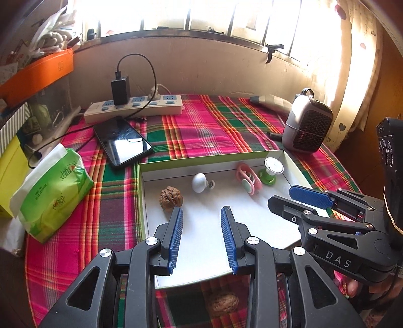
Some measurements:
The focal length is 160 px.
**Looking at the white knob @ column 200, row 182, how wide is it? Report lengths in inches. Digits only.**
0.8

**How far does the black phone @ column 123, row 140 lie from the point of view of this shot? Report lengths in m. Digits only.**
0.250

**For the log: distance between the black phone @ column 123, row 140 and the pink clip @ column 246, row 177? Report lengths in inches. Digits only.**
8.6

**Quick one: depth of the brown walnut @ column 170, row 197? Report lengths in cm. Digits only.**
17.0

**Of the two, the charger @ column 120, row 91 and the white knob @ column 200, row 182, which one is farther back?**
charger

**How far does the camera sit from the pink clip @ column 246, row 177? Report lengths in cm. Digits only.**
21.4

